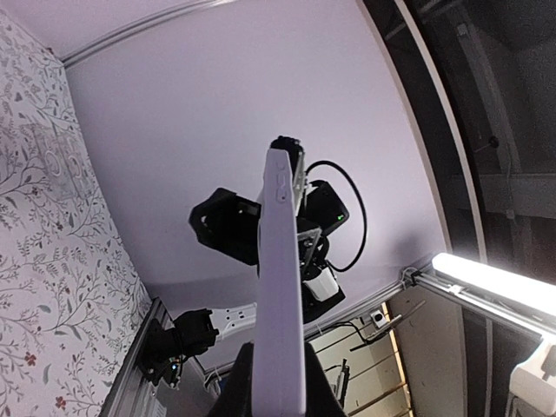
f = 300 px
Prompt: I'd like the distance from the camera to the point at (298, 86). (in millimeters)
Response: Roughly 792 mm.

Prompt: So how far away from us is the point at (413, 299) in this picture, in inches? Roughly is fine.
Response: Roughly 127 in.

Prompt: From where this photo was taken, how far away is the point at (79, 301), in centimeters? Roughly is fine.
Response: Roughly 38 cm.

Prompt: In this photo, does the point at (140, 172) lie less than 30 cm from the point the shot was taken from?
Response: No.

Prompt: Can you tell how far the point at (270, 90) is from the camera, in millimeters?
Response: Roughly 777 mm.

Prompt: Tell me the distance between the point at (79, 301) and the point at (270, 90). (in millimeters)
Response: Roughly 680 mm.

